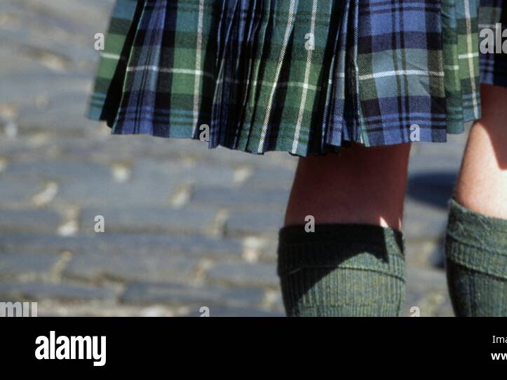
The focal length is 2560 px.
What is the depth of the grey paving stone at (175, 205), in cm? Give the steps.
Edge pixels: (93, 216), (228, 217)
True size ~ 30.8 cm
Size in the image = sqrt((228 - 93)**2 + (217 - 216)**2) = 135 px
Distance = focal length * true size / size in the image = 2560 * 30.8 / 135 = 584.1 cm
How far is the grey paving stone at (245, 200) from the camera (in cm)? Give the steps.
Edge pixels: (193, 191), (286, 200)
True size ~ 22.1 cm
Size in the image = sqrt((286 - 193)**2 + (200 - 191)**2) = 93 px
Distance = focal length * true size / size in the image = 2560 * 22.1 / 93 = 608.3 cm
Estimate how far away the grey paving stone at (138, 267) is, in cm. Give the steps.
Edge pixels: (68, 264), (192, 267)
True size ~ 26.5 cm
Size in the image = sqrt((192 - 68)**2 + (267 - 264)**2) = 124 px
Distance = focal length * true size / size in the image = 2560 * 26.5 / 124 = 547.1 cm
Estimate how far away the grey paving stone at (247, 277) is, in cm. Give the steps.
Edge pixels: (209, 277), (277, 278)
True size ~ 14.5 cm
Size in the image = sqrt((277 - 209)**2 + (278 - 277)**2) = 68 px
Distance = focal length * true size / size in the image = 2560 * 14.5 / 68 = 545.9 cm
